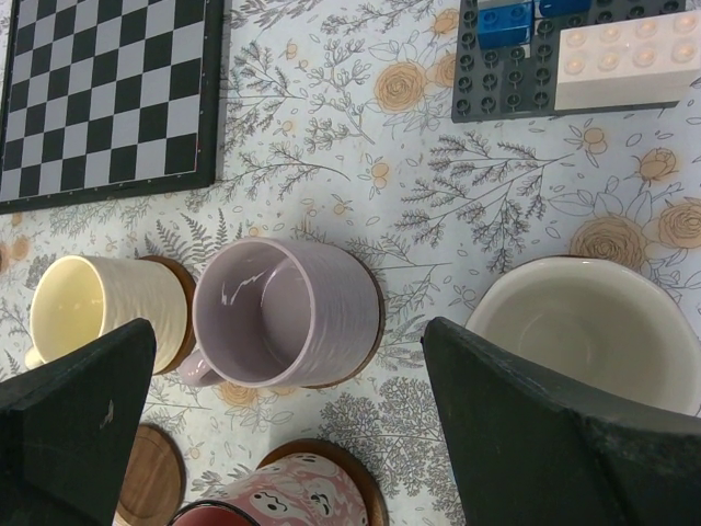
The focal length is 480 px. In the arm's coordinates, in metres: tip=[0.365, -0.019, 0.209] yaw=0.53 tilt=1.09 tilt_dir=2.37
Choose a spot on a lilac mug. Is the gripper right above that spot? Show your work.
Lilac mug: pixel (288, 295)
Going straight down, the gripper lands at: (427, 333)
Error right in the picture ≈ -0.106 m
Error up in the picture ≈ 0.031 m
Picture right, in the arm's axes = (cos(yaw), sin(yaw)) = (cos(0.53), sin(0.53)) = (0.863, 0.506)
Picture up, in the arm's axes = (-sin(yaw), cos(yaw)) = (-0.506, 0.863)
Move = error right × picture right + error up × picture up = -0.106 × (0.863, 0.506) + 0.031 × (-0.506, 0.863) = (-0.107, -0.027) m
Goal = tip + move = (0.365, -0.019) + (-0.107, -0.027) = (0.258, -0.046) m
Length of the move = √((-0.107)² + (-0.027)²) = 0.110 m
Lined up (within 0.02 m)? 0.110 ≥ 0.02, so no
